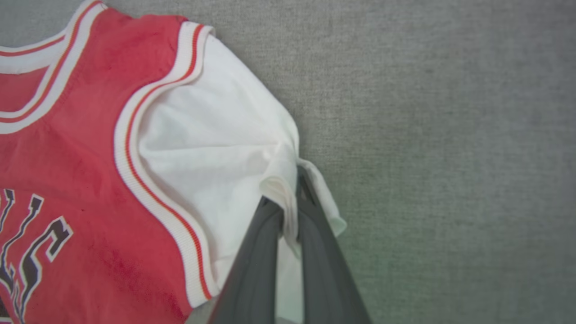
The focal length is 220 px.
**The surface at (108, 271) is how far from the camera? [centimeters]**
It's 12.1 cm away.

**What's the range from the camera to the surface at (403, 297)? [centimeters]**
The depth is 10.2 cm.

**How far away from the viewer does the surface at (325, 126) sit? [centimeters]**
Somewhere near 10.7 cm.

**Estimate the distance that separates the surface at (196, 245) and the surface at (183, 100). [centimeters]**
Just about 7.6 cm.

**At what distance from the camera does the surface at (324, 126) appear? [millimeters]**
107 mm.

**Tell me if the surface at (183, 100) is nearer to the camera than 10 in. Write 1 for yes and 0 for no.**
1

